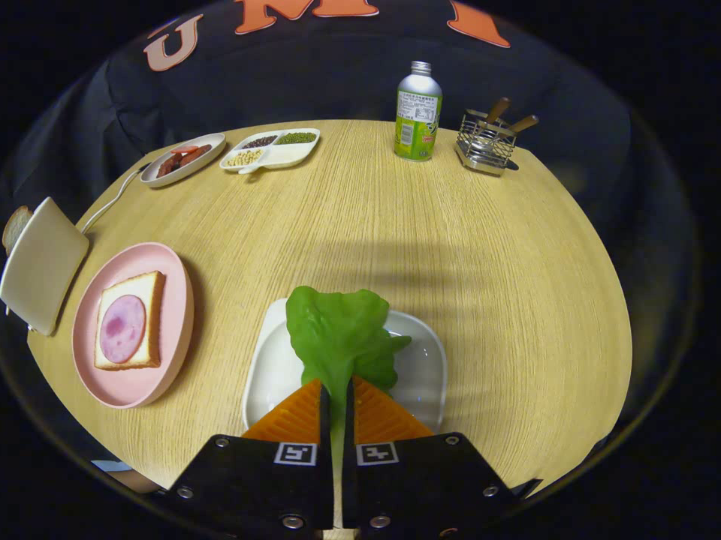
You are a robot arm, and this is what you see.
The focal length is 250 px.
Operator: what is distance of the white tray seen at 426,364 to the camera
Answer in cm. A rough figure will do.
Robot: 16 centimetres
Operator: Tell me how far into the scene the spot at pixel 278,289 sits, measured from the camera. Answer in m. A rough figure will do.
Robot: 0.21 metres
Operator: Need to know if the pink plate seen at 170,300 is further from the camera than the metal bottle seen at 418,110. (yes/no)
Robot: no
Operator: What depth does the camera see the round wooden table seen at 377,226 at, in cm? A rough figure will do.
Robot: 25 centimetres
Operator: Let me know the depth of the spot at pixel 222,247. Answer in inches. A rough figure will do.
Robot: 9 inches
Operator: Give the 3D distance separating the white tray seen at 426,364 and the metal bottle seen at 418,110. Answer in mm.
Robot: 342 millimetres
